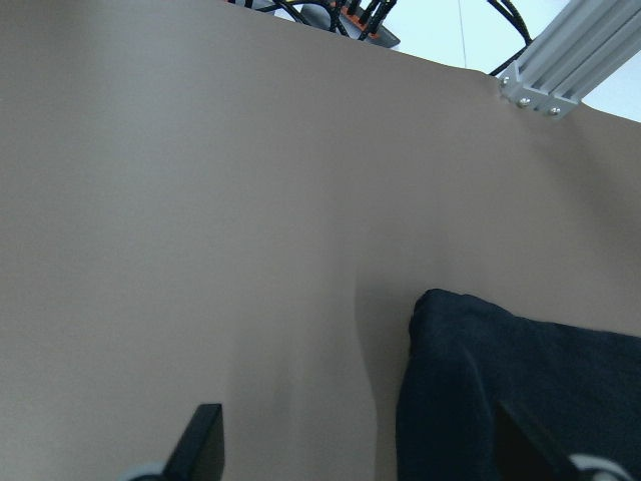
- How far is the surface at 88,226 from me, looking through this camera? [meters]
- 0.27 m
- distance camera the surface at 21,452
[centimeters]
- 21 cm
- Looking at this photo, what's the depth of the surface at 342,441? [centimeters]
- 25 cm
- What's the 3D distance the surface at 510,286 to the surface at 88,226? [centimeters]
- 28 cm
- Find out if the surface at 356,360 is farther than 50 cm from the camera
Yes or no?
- no
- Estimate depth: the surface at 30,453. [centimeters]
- 21 cm
